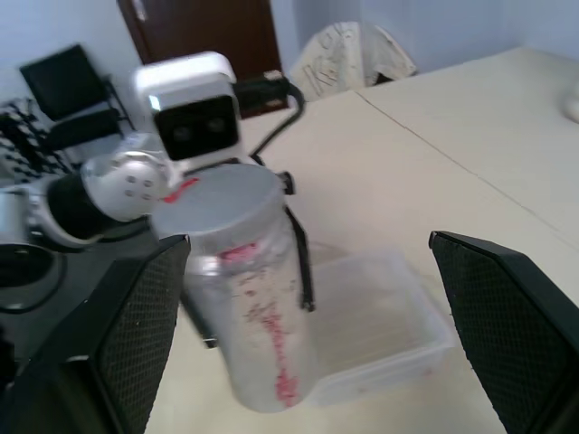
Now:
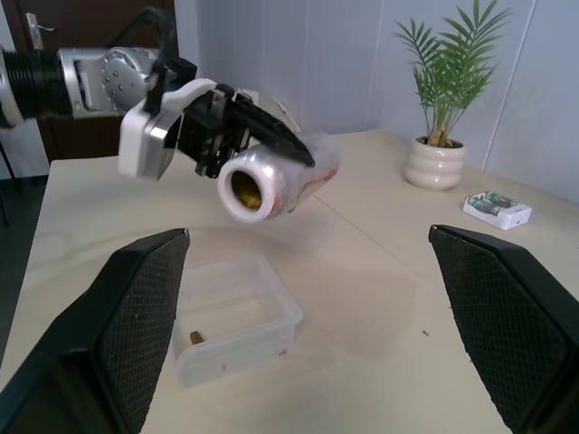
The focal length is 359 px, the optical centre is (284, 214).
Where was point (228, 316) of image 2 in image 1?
[360, 319]
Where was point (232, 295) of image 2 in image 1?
[361, 293]
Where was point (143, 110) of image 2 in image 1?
moved
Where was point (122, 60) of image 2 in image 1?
moved
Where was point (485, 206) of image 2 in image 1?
out of view
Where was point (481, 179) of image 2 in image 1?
out of view
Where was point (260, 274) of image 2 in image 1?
[391, 267]
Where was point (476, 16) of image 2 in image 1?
out of view
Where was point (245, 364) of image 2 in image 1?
[387, 386]
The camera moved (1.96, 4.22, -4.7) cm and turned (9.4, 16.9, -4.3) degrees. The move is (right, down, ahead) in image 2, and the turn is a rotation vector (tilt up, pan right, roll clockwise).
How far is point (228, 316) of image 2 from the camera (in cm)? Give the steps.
In image 1: (360, 319)
Lens distortion: small
Corrected for the turn = (360, 319) rotated by (-9.4, -16.9, 4.3) degrees = (243, 387)
Shift in y = 387 − 316 = 71 px
Pixels from centre = 387 − 214 = 173 px
Depth = (focal length × move down − pixels from centre × move ahead) / shift = (359 × 4.22 − 173 × (-4.7)) / 71 = (1514.98 − (-813.1)) / 71 = 2328.08 / 71 = 32.8 cm
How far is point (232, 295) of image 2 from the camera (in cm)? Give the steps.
In image 1: (361, 293)
Lens distortion: small
Corrected for the turn = (361, 293) rotated by (-9.4, -16.9, 4.3) degrees = (246, 358)
Shift in y = 358 − 295 = 63 px
Pixels from centre = 358 − 214 = 144 px
Depth = (focal length × move down − pixels from centre × move ahead) / shift = (359 × 4.22 − 144 × (-4.7)) / 63 = (1514.98 − (-676.8)) / 63 = 2191.78 / 63 = 34.8 cm
